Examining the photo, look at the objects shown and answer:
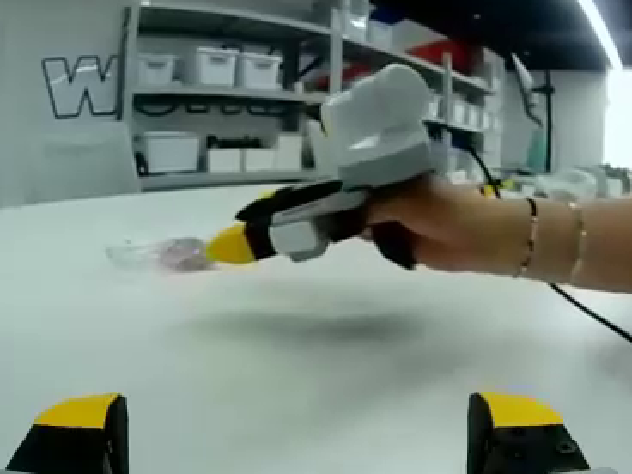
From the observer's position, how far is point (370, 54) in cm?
308.4

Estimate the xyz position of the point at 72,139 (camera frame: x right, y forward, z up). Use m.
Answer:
(-1.090, 1.331, 0.447)

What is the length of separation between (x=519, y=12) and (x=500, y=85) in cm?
122.9

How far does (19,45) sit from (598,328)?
331.6 centimetres

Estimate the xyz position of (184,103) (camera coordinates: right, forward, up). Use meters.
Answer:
(-0.985, 2.499, 1.017)

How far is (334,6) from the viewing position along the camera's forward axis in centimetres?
281.0

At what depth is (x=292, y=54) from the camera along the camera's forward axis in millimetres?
2934

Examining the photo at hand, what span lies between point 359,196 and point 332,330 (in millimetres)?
113

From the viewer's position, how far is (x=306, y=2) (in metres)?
3.11

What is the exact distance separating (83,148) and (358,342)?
1.60m

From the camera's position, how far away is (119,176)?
4.781 feet

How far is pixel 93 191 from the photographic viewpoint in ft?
4.50

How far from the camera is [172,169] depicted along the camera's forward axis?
2.41 m

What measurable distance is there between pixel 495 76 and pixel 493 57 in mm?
313

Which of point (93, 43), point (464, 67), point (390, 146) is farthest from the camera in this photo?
point (464, 67)

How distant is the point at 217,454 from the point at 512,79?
603.7 centimetres

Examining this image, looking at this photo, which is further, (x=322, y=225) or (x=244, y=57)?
(x=244, y=57)

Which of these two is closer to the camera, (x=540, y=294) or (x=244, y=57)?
(x=540, y=294)

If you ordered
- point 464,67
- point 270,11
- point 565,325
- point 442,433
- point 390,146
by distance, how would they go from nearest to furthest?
point 442,433
point 390,146
point 565,325
point 270,11
point 464,67

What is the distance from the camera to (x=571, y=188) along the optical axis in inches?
35.99

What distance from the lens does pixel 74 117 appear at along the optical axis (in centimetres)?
219.0

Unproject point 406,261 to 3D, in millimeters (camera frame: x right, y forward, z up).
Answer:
(70, 277, -19)

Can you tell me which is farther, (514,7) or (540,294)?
(514,7)
